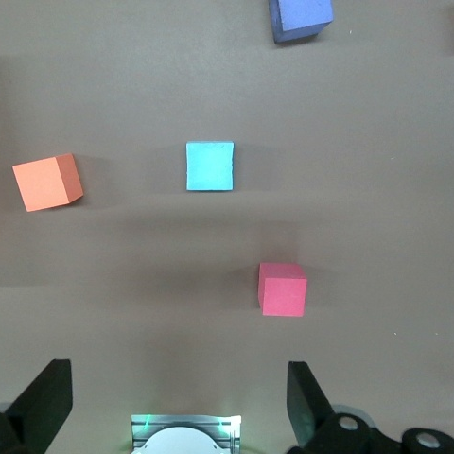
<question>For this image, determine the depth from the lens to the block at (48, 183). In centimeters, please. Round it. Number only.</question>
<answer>47</answer>
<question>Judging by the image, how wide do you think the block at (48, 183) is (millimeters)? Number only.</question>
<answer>76</answer>
